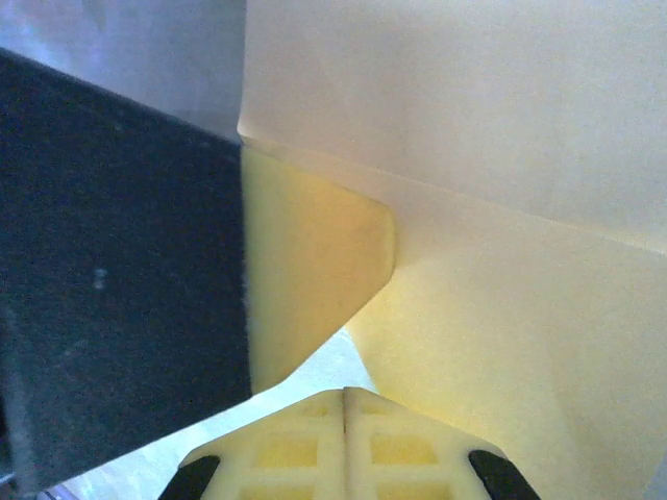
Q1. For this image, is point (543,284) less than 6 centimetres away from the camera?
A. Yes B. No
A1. B. No

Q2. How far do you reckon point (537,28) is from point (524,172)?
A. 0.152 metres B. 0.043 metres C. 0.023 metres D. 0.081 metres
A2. C. 0.023 metres

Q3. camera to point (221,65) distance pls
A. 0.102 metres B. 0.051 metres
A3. A. 0.102 metres

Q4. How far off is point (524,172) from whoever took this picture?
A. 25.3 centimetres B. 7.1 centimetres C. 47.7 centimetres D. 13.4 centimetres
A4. B. 7.1 centimetres

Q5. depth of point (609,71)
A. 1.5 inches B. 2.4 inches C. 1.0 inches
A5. B. 2.4 inches

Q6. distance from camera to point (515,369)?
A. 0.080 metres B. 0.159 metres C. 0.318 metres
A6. A. 0.080 metres

